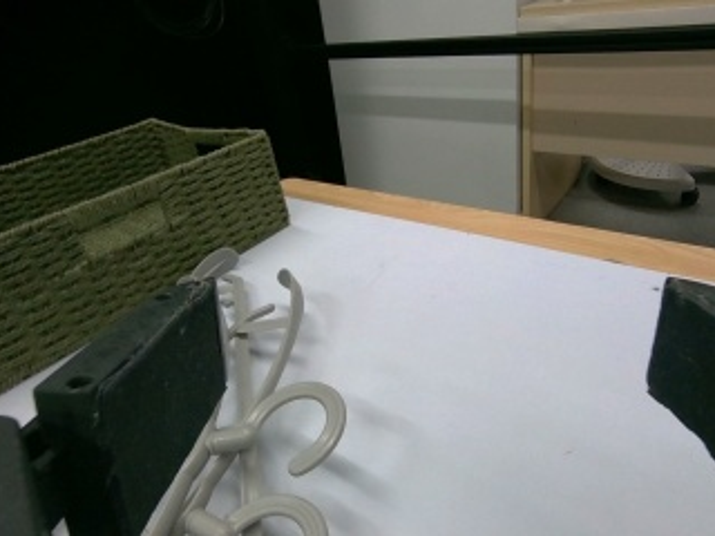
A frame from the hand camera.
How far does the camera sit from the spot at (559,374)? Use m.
0.335 metres or so.
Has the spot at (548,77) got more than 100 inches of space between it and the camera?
Nope.
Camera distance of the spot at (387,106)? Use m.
Its depth is about 1.729 metres.
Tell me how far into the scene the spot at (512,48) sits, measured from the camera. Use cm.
Somewhere near 106.6 centimetres.
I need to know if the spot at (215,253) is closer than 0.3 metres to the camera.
Nope.
